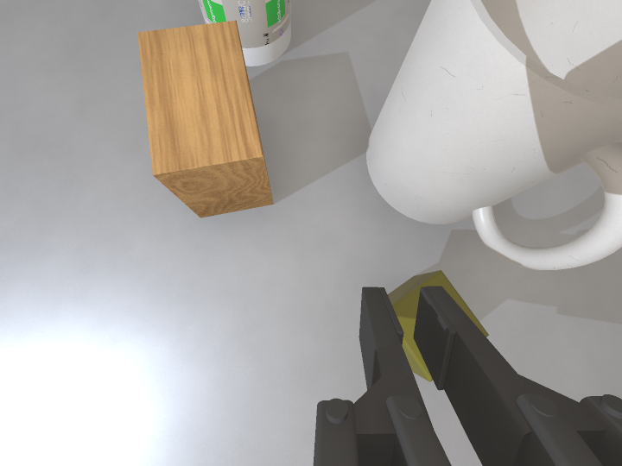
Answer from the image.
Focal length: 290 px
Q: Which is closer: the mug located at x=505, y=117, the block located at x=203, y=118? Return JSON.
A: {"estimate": "mug"}
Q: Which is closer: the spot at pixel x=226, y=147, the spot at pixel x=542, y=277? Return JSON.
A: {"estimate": "spot at pixel x=226, y=147"}
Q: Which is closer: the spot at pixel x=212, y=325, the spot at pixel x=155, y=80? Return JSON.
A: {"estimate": "spot at pixel x=155, y=80"}
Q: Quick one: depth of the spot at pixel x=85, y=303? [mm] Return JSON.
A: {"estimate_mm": 162}
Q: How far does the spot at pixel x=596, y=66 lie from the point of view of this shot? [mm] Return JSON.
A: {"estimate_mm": 128}
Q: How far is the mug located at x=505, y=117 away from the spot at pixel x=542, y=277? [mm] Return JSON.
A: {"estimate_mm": 136}
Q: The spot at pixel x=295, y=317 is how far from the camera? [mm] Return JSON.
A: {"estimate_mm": 166}
